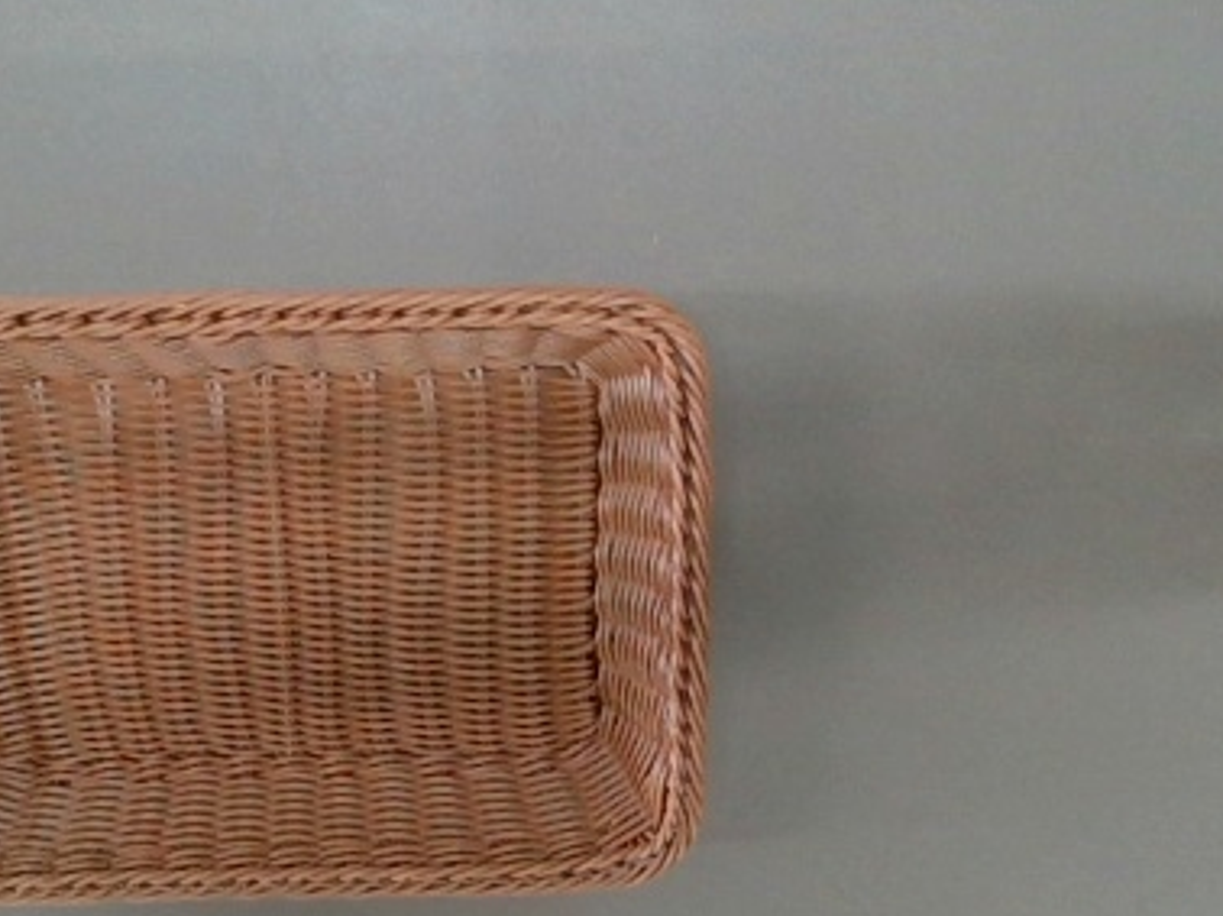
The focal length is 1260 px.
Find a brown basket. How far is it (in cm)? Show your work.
Pixel: (221, 593)
Endpoints: (237, 295), (250, 894)
Size in pixels = √((250 − 237)² + (894 − 295)²) = 599 px
Real size ≈ 23.9 cm
Depth = focal length × real size ÷ size in pixels = 1260 × 23.9 ÷ 599 = 50.3 cm
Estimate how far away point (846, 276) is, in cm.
50.9
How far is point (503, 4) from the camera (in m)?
0.480
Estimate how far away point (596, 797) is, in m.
0.528
